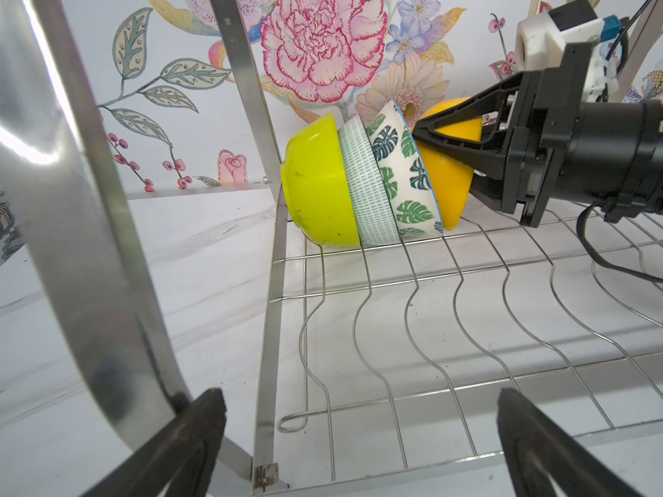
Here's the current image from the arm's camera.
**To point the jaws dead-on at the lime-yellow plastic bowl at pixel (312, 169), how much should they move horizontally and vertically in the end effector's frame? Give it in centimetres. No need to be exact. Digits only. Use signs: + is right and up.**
(-3, 4)

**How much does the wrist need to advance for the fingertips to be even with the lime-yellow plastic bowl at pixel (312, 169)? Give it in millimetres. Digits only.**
150

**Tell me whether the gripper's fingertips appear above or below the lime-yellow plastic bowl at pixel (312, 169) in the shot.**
below

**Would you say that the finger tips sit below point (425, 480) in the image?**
no

